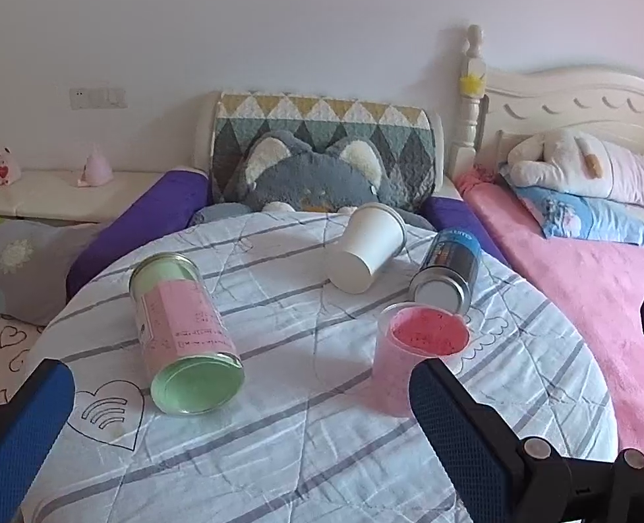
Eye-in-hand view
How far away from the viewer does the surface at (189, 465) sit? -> around 23.4 cm
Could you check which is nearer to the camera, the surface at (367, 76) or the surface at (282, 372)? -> the surface at (282, 372)
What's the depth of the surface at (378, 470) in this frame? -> around 25.1 cm
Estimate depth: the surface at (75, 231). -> around 98.8 cm
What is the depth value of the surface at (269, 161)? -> around 107.4 cm
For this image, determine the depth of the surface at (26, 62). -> around 116.0 cm
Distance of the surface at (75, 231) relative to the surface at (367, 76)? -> around 103.2 cm
